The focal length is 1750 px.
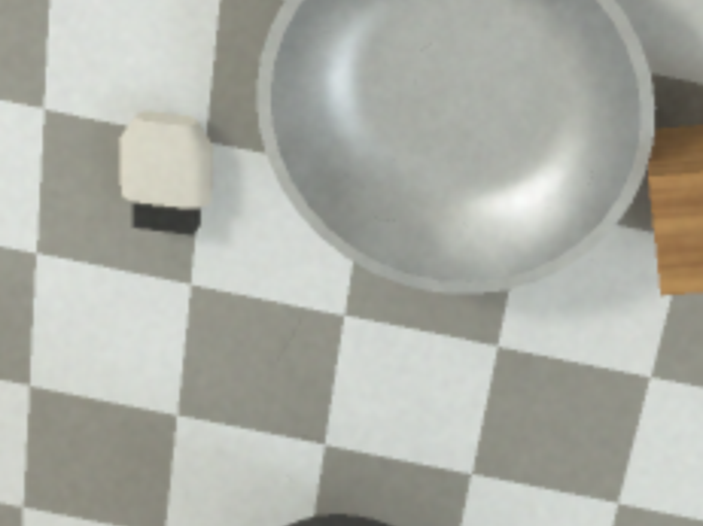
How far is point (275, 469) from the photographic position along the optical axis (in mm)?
451

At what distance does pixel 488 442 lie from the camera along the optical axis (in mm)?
437

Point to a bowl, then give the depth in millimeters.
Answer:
(454, 104), 394 millimeters

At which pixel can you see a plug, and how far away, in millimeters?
(165, 171), 408 millimeters

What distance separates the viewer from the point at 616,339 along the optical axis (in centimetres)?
41.8

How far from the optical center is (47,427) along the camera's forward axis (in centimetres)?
45.6

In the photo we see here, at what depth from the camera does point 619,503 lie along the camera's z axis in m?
0.44

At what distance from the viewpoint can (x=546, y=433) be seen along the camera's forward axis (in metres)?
0.43
